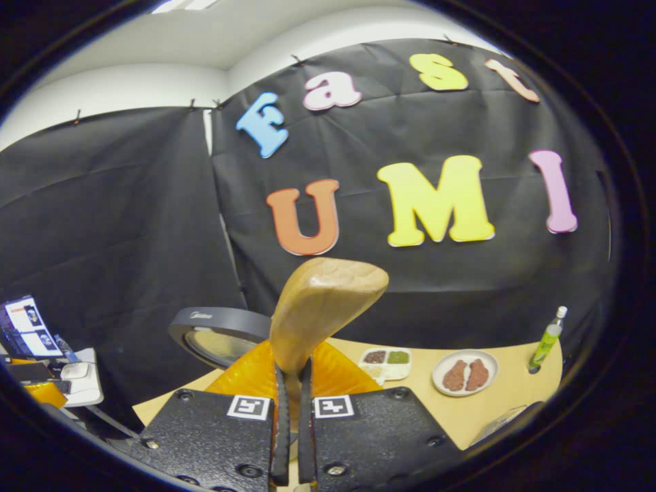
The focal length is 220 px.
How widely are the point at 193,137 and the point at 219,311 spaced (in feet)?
3.804

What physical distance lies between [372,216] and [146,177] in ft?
3.615

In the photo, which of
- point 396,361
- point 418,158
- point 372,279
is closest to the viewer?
point 372,279

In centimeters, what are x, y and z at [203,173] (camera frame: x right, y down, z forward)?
(-59.3, -41.6, 88.9)

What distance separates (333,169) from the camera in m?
0.734

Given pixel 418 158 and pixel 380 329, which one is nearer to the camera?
pixel 418 158

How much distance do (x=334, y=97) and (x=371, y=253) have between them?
68.3 cm

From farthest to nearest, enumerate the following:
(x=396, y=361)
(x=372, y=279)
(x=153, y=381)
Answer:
1. (x=153, y=381)
2. (x=396, y=361)
3. (x=372, y=279)

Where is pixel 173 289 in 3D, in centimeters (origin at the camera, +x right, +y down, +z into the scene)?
(-78.9, 25.7, 90.1)

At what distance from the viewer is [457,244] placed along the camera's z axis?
0.612 meters

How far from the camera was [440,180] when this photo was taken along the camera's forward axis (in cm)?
61.4

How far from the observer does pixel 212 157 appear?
0.913 meters

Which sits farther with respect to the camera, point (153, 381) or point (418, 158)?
point (153, 381)

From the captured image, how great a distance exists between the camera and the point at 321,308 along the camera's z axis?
0.080 meters

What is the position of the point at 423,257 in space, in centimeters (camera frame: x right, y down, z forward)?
(31.5, 4.2, 66.9)

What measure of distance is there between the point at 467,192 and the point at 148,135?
149.5cm

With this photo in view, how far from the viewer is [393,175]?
67.4 centimetres

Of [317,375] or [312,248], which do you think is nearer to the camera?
[317,375]

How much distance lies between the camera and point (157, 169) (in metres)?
0.812

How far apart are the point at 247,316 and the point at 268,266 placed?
656 millimetres

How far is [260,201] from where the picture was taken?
2.807 feet

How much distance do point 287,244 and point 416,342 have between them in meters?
0.660

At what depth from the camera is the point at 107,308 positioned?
2.073ft
